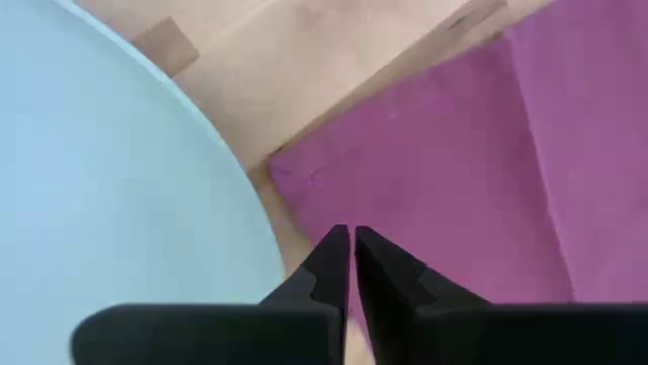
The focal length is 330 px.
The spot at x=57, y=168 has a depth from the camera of 11 centimeters.
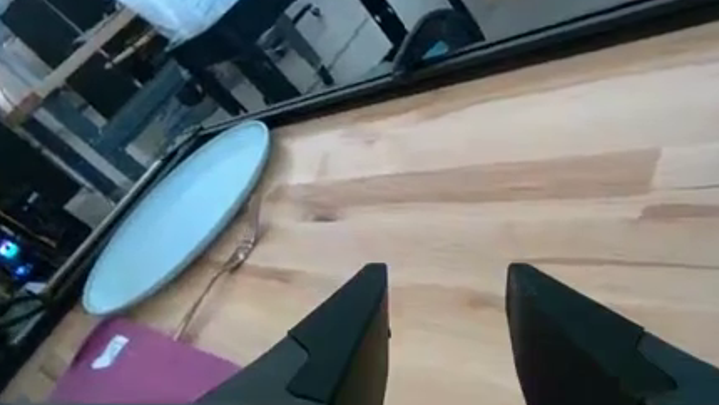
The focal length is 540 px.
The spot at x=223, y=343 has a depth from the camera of 39 centimeters.
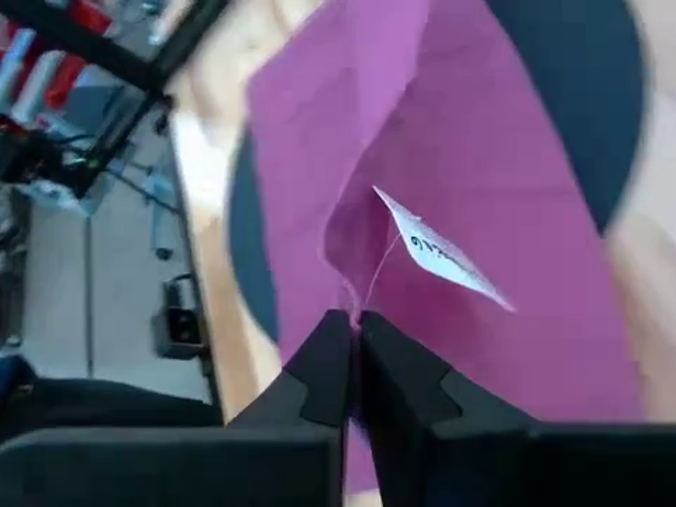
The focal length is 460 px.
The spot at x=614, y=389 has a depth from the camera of 22 centimeters.
